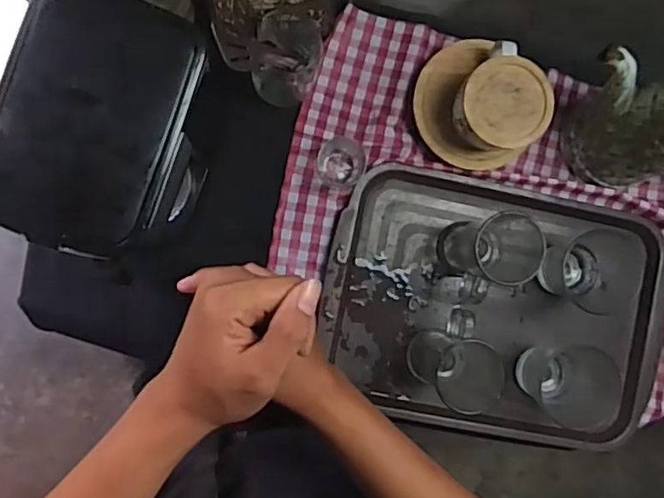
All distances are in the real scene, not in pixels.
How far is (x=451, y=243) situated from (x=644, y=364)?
30.4cm

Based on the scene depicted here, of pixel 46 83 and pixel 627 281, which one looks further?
pixel 627 281

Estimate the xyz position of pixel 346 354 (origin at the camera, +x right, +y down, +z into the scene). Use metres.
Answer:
(0.018, 0.131, 0.726)

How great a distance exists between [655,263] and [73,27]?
2.363 ft

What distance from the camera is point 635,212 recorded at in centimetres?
75.0

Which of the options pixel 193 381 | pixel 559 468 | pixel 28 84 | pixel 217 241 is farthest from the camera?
pixel 559 468

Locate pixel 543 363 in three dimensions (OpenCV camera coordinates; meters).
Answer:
(0.269, 0.145, 0.744)

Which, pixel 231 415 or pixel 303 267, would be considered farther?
pixel 303 267

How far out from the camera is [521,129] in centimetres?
63.6

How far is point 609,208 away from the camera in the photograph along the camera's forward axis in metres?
0.747

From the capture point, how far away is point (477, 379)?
25.03 inches

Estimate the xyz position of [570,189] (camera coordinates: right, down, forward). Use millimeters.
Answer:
(302, -75, 742)

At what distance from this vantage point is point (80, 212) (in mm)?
441

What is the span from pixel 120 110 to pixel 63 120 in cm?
4.2

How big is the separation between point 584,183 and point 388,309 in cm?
30.3

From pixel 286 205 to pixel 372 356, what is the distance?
21.6cm

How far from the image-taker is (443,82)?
0.696 meters

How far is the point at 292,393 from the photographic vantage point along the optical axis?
441 mm

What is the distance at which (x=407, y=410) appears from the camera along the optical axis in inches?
28.86

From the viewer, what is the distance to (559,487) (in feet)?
5.113

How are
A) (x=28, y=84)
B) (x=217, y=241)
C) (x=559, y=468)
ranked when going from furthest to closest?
(x=559, y=468), (x=217, y=241), (x=28, y=84)

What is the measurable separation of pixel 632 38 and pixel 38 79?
59.9 centimetres

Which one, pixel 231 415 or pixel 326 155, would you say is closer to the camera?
pixel 231 415
